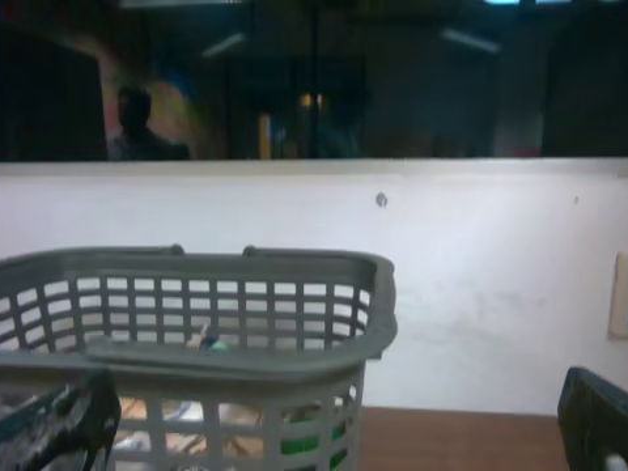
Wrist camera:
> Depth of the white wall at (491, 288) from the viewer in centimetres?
The camera's distance to the white wall at (491, 288) comes out to 61.6 cm.
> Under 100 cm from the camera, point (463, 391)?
Yes.
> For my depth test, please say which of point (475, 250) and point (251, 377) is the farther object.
Between point (475, 250) and point (251, 377), the more distant from the lens is point (475, 250).
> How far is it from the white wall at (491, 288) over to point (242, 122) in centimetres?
Between the white wall at (491, 288) and point (242, 122), the distance is 46.5 cm.
